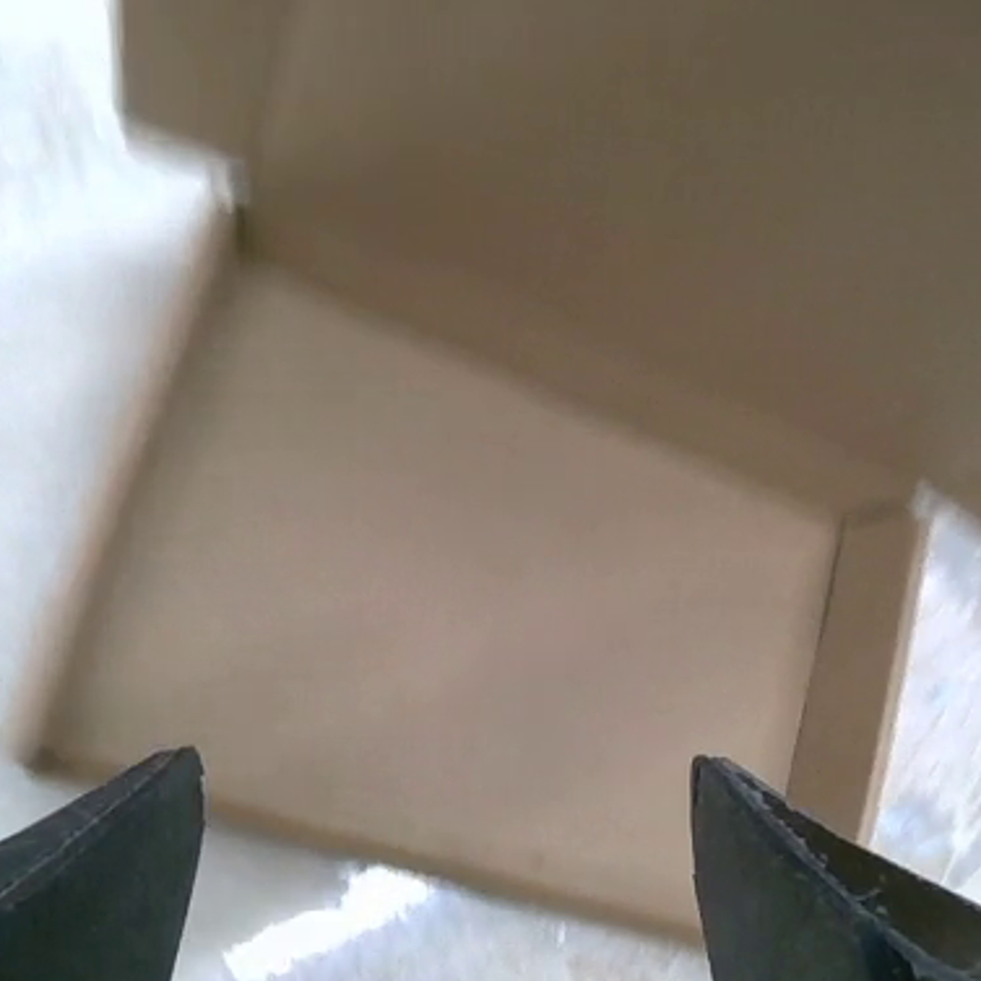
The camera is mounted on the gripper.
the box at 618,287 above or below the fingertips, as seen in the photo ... above
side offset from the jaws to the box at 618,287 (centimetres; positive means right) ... 3.5
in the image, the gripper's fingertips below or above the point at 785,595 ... below
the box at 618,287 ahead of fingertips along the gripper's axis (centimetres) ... 11.7
